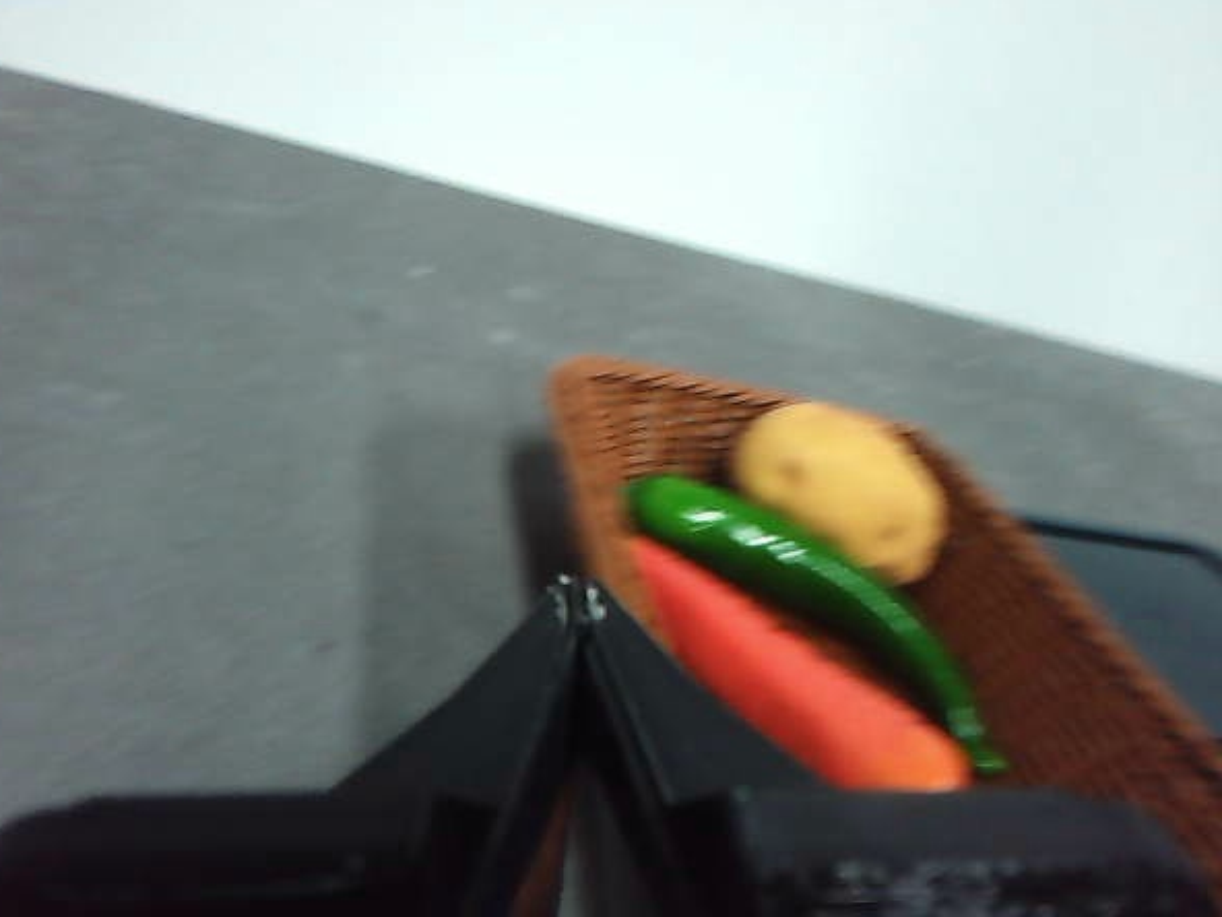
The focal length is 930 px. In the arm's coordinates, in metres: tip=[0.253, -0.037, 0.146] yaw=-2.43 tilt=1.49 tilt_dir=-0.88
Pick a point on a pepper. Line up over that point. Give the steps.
Pepper: pixel (812, 587)
Going straight down, the gripper lands: below the picture
Gap right in the picture ≈ 0.122 m
Gap up in the picture ≈ 0.188 m
Picture right, in the arm's axes = (cos(yaw), sin(yaw)) = (cos(-2.43), sin(-2.43)) = (-0.757, -0.653)
Picture up, in the arm's axes = (-sin(yaw), cos(yaw)) = (0.653, -0.757)
Move = gap right * picture right + gap up * picture up = 0.122 * (-0.757, -0.653) + 0.188 * (0.653, -0.757) = (0.030, -0.222) m
Goal = tip + move = (0.253, -0.037) + (0.030, -0.222) = (0.283, -0.259) m
Length of the move = sqrt(0.030^2 + (-0.222)^2) = 0.224 m
Lined up to begin with (within 0.02 m)? 0.224 >= 0.02, so no
